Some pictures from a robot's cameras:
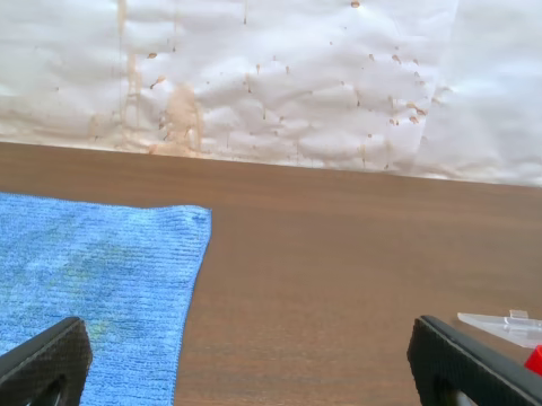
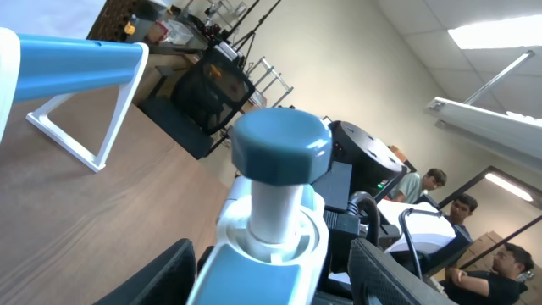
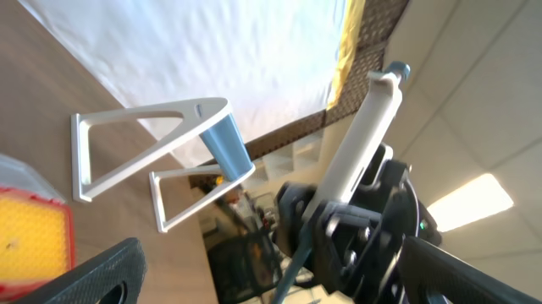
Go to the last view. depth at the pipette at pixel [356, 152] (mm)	209
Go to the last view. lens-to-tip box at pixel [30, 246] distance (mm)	258
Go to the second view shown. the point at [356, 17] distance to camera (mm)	4282
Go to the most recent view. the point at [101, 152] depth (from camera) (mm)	553
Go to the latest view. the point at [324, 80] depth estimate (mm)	1073
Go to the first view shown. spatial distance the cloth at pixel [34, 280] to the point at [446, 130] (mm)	615
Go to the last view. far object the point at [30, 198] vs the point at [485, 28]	point at [485, 28]
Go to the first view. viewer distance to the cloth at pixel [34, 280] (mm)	324
